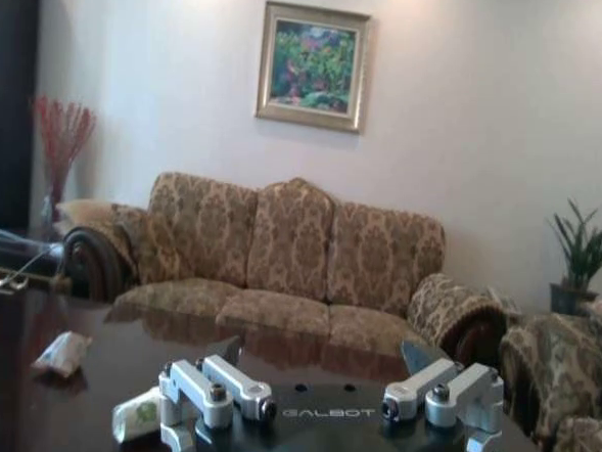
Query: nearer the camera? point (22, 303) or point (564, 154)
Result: It's point (22, 303).
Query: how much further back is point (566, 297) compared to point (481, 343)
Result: Depth difference is 60 centimetres.
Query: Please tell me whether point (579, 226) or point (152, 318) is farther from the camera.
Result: Point (579, 226), it's more distant.
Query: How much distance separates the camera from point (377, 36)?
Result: Roughly 249 centimetres from the viewpoint.
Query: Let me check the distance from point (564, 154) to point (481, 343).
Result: My estimate is 160 centimetres.
